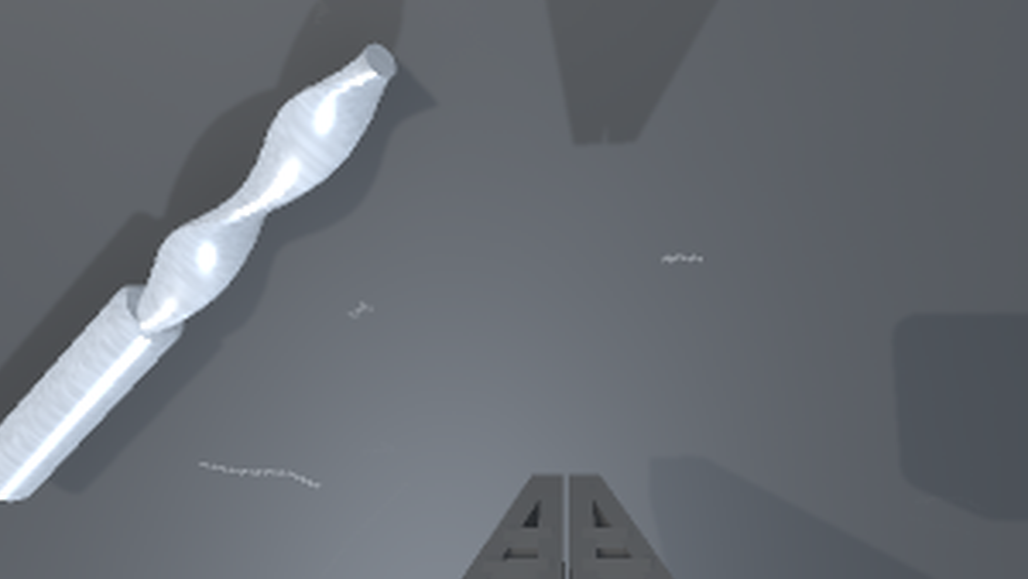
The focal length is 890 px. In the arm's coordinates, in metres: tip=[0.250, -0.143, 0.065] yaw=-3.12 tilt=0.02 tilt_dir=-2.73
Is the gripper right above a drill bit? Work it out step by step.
Drill bit: at (179, 282)
Going straight down, the gripper lands at: (559, 352)
Offset right in the image ≈ -0.063 m
Offset up in the image ≈ 0.022 m
Image right, in the arm's axes = (cos(yaw), sin(yaw)) = (cos(-3.12), sin(-3.12)) = (-1.000, -0.022)
Image up, in the arm's axes = (-sin(yaw), cos(yaw)) = (0.022, -1.000)
Move = offset right × image right + offset up × image up = -0.063 × (-1.000, -0.022) + 0.022 × (0.022, -1.000) = (0.063, -0.021) m
Goal = tip + move = (0.250, -0.143) + (0.063, -0.021) = (0.313, -0.164) m
Length of the move = √(0.063² + (-0.021)²) = 0.066 m
Lined up (within 0.02 m)? 0.066 ≥ 0.02, so no
